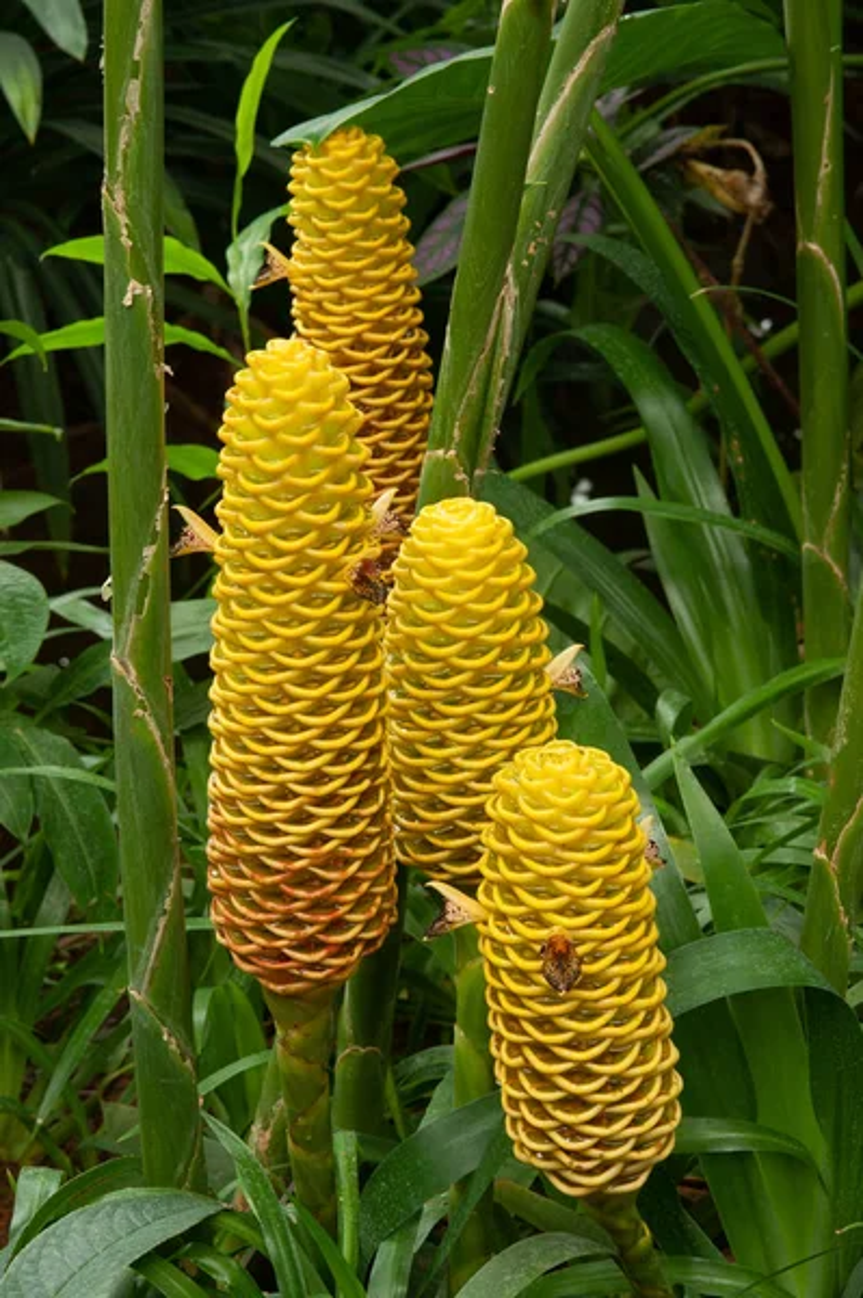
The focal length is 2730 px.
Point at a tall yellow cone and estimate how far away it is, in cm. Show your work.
Pixel: (299, 684)
Opposite edges: (293, 340), (306, 989)
Apparent size = √((306 - 293)² + (989 - 340)²) = 649 px
True size ≈ 22.8 cm
Distance = focal length · true size / apparent size = 2730 · 22.8 / 649 = 95.9 cm
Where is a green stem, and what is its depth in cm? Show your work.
Pixel: (468, 1091)
Opposite edges: (455, 1290), (472, 926)
Apparent size = √((472 - 455)² + (1290 - 926)²) = 364 px
True size ≈ 14.0 cm
Distance = focal length · true size / apparent size = 2730 · 14.0 / 364 = 105.0 cm
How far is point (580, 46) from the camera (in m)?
1.070
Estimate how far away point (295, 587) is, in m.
0.941
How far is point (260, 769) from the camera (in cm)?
96.3
